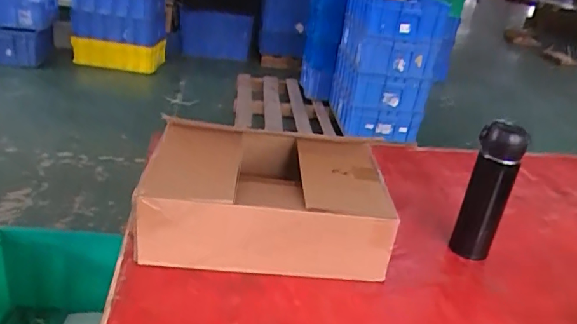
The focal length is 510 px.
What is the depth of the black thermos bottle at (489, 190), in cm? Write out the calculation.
Endpoints: (510, 122), (460, 256)
Real span ≈ 22.0 cm
Span in pixels = √((510 - 460)² + (256 - 122)²) = 143 px
Depth = focal length × real span / span in pixels = 510 × 22.0 / 143 = 78.5 cm
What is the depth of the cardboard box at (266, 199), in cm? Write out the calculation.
Endpoints: (132, 198), (399, 218)
Real span ≈ 40.7 cm
Span in pixels = √((399 - 132)² + (218 - 198)²) = 268 px
Depth = focal length × real span / span in pixels = 510 × 40.7 / 268 = 77.5 cm
